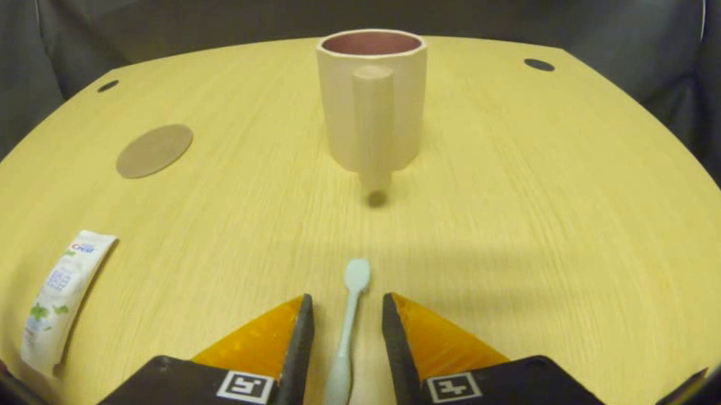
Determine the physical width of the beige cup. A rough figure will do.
7 cm.

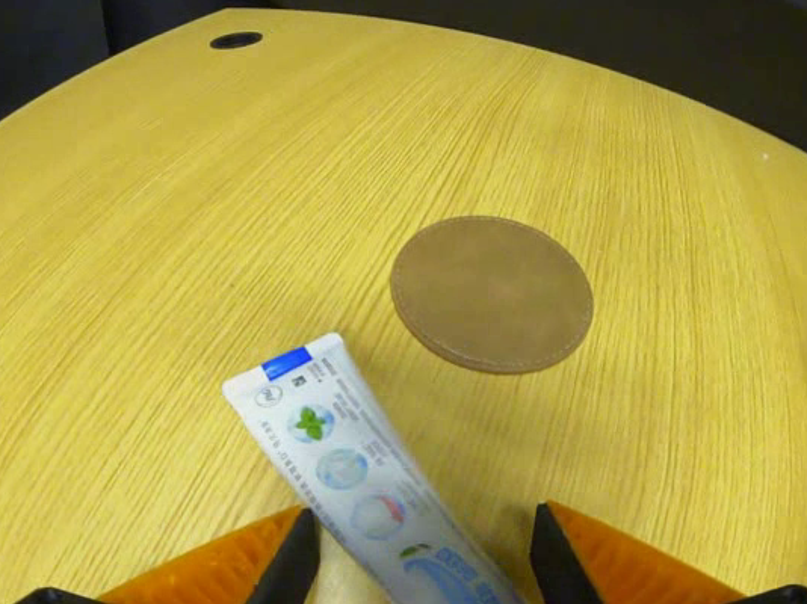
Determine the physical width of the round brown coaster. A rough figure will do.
9 cm.

